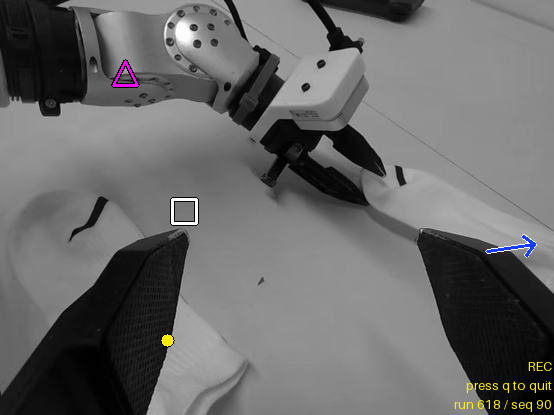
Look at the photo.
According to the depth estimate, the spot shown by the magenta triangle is 22.0 cm from the camera.
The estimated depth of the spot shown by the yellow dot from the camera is 8.5 cm.
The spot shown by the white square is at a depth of 28.0 cm.
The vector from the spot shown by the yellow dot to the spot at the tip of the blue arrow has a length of 29.7 cm.
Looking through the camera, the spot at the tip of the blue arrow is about 26.7 cm away.
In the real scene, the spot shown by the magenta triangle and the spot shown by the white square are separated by 11.2 cm, point to point.
